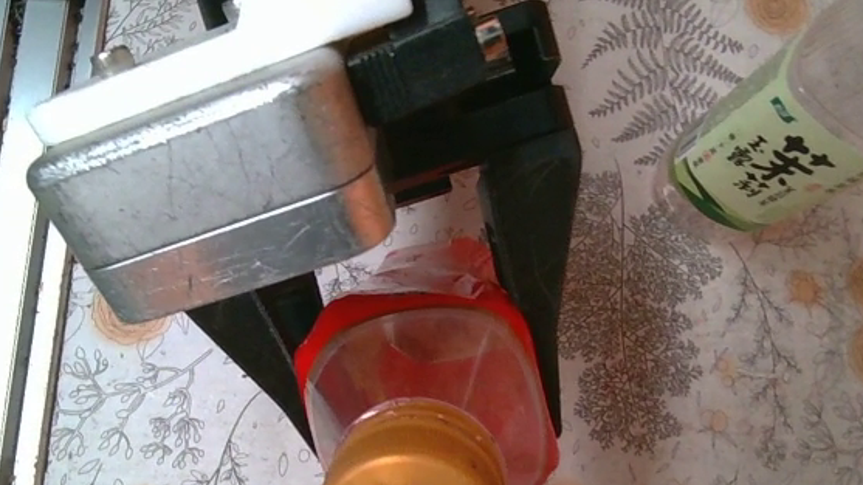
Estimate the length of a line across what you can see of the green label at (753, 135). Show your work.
True size ≈ 5.9 cm
Edges: (725, 97), (806, 207)
Size in pixels = √((806 − 725)² + (207 − 97)²) = 137 px
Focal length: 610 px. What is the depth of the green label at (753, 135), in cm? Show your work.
Distance from the camera = focal length × true size ÷ size in pixels = 610 × 5.9 ÷ 137 = 26.3 cm
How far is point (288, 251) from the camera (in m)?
0.076
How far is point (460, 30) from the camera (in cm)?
7.2
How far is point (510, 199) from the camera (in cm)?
12.8
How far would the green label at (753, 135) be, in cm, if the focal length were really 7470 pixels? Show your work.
Distance from the camera = focal length × true size ÷ size in pixels = 7470 × 5.9 ÷ 137 = 321.7 cm
